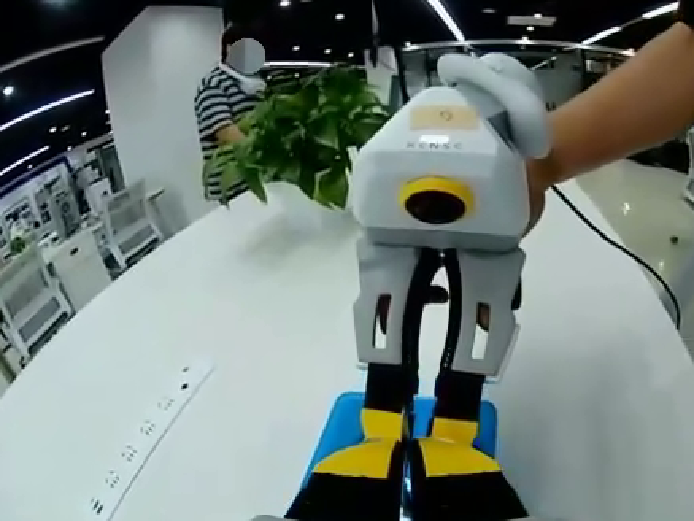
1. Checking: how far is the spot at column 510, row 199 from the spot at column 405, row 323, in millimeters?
About 77 millimeters
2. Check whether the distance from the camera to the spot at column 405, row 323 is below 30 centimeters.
Yes
